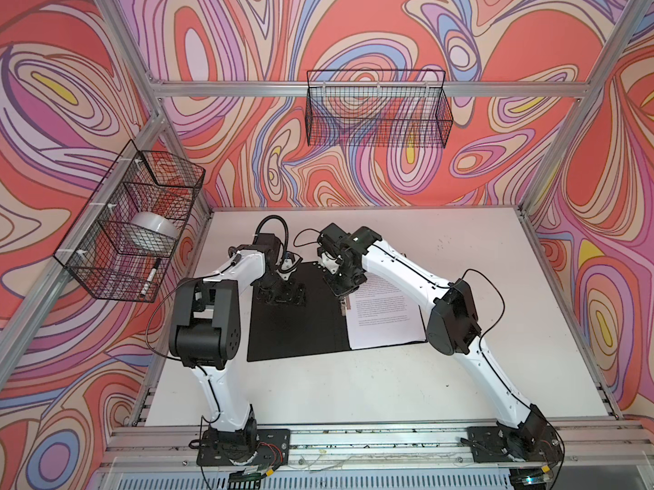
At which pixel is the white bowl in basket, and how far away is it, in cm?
(166, 234), 72.1 cm
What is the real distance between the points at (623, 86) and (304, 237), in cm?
88.1
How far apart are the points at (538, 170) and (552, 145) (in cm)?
10.3
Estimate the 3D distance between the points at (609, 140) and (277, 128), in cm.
92.1
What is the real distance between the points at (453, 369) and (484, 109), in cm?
75.7
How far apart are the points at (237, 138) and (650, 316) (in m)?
1.185
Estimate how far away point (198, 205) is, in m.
1.217
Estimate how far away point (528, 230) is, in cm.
124.3
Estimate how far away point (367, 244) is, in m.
0.694
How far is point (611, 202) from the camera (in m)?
0.859
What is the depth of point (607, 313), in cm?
87.4
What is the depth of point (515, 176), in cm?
119.2
